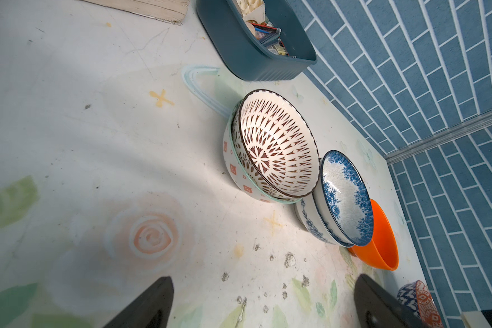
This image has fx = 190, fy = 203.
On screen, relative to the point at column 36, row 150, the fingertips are lower.
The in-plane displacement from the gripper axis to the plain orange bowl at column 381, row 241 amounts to 209 millimetres to the right and 166 millimetres down.
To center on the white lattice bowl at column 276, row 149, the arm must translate right.
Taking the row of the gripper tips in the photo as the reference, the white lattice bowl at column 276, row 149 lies above it.
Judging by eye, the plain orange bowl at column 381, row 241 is 332 millimetres from the camera.
